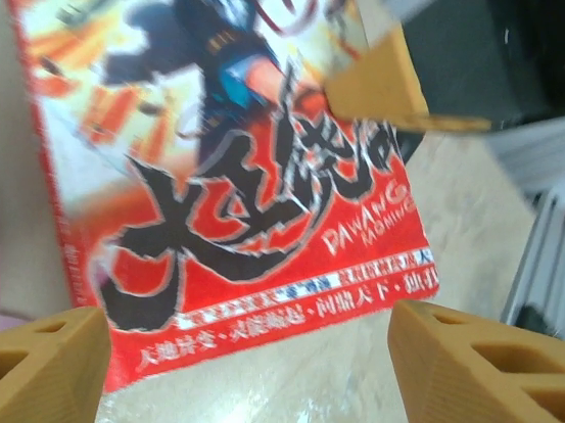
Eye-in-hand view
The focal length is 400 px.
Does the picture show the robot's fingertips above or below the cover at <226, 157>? below
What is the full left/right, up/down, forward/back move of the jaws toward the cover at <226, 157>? 1.0 cm to the left; 0.7 cm up; 8.3 cm forward
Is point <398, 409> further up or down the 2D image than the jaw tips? down
